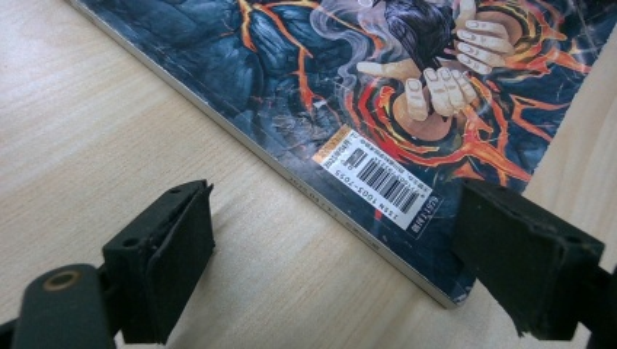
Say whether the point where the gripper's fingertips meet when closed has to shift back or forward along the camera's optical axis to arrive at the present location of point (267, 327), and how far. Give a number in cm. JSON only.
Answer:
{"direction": "back", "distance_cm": 2.1}

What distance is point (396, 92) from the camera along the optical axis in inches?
5.12

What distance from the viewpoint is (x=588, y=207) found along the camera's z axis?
122mm

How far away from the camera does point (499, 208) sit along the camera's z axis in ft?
0.238

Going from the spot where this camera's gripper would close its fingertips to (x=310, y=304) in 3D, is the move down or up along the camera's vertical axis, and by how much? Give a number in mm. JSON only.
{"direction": "down", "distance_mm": 32}

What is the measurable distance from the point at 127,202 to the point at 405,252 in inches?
3.66

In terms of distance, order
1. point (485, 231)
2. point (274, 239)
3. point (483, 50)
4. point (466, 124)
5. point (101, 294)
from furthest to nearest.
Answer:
1. point (483, 50)
2. point (466, 124)
3. point (274, 239)
4. point (485, 231)
5. point (101, 294)

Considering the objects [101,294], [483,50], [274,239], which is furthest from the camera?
[483,50]

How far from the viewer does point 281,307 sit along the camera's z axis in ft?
0.312

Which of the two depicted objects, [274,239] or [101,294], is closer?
[101,294]

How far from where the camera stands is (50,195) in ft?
0.339

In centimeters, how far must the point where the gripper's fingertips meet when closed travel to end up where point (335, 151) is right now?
1.6

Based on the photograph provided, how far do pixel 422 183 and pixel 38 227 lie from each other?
12.7cm

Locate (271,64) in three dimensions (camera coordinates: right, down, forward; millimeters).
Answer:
(-15, -45, 130)

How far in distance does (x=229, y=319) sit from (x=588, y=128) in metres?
0.169

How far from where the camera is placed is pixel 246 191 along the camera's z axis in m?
0.111

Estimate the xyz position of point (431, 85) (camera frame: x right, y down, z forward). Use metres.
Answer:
(0.052, -0.038, 0.134)

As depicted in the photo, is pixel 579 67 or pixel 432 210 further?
pixel 579 67

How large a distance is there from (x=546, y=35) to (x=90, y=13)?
0.214 meters

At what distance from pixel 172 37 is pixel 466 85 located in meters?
0.127

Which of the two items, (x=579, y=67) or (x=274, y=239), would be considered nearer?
(x=274, y=239)

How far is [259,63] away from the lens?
0.425 ft

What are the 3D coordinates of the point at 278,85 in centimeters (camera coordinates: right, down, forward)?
(-1.2, -3.6, 12.5)

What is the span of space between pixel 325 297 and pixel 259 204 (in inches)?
1.47

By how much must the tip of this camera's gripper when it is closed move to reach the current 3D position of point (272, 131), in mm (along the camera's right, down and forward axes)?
(-23, -23, 1)

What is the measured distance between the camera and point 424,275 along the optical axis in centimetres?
9.9

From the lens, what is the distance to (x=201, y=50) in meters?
0.130
